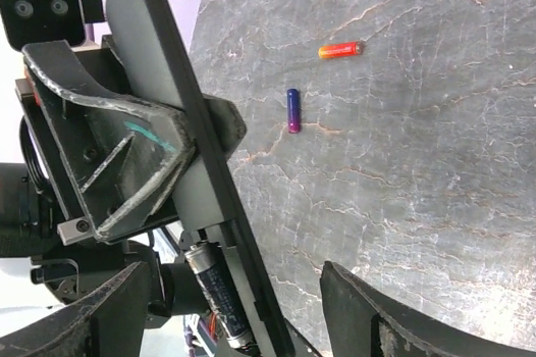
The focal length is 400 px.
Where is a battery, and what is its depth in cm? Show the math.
Pixel: (211, 269)
Endpoints: (197, 243), (247, 344)
Apparent span = √((247 − 197)² + (344 − 243)²) = 113 px
Physical span ≈ 4.3 cm
Depth = focal length × physical span ÷ apparent span = 400 × 4.3 ÷ 113 = 15.2 cm
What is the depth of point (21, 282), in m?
0.302
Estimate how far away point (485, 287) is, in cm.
24.0
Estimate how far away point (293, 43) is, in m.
0.398
